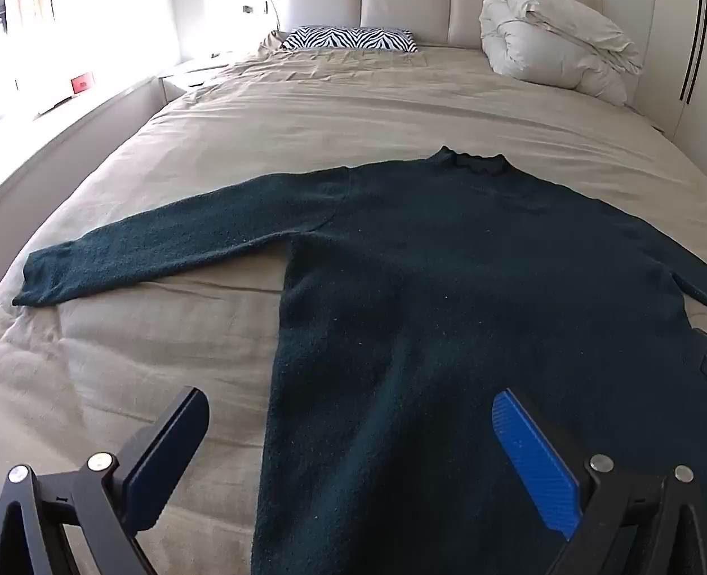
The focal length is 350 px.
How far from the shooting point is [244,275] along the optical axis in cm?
33.8

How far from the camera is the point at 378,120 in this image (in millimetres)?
645

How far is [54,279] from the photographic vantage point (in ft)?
1.048

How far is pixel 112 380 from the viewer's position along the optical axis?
0.815ft

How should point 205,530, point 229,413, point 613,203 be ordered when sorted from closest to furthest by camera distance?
point 205,530 → point 229,413 → point 613,203

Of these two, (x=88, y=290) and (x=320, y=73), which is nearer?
(x=88, y=290)

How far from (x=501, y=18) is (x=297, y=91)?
3.284ft

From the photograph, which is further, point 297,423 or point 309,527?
point 297,423

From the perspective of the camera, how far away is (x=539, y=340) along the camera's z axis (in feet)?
0.895

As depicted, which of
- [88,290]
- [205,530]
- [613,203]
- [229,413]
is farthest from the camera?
[613,203]

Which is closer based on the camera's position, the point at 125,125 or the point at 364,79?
the point at 364,79

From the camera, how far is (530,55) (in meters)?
0.962

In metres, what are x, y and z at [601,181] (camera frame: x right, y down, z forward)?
(0.488, -0.208, 0.526)

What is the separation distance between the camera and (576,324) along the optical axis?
0.923 ft

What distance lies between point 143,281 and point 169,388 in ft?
0.458

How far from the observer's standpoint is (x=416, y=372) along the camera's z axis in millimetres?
253

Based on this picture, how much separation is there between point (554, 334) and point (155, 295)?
1.289 feet

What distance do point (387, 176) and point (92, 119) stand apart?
152.4cm

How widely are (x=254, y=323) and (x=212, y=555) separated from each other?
201mm

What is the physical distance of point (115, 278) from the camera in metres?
0.318

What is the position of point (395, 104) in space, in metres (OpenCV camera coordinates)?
(0.099, -0.425, 0.719)

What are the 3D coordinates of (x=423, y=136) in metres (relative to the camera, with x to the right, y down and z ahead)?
(0.133, -0.284, 0.596)

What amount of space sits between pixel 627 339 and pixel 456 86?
2.931ft
